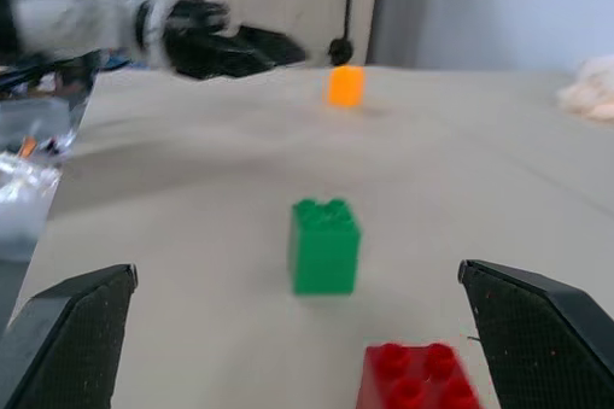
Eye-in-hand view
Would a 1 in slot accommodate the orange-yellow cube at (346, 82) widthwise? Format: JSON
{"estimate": false}

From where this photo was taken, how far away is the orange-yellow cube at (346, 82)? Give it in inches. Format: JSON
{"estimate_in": 22.2}

